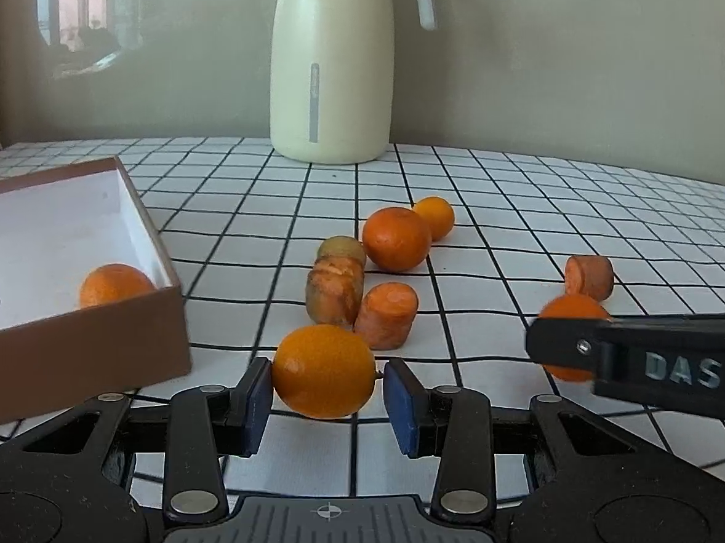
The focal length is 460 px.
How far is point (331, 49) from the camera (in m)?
0.413
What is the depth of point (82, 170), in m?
0.317
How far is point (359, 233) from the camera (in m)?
0.330
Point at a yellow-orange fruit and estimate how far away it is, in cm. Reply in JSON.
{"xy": [323, 371], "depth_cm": 13.7}
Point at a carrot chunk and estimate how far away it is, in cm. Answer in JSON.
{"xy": [388, 314], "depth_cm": 20.8}
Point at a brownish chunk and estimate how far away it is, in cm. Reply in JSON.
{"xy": [335, 293], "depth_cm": 21.6}
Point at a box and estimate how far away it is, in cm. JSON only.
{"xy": [43, 372], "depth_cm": 15.6}
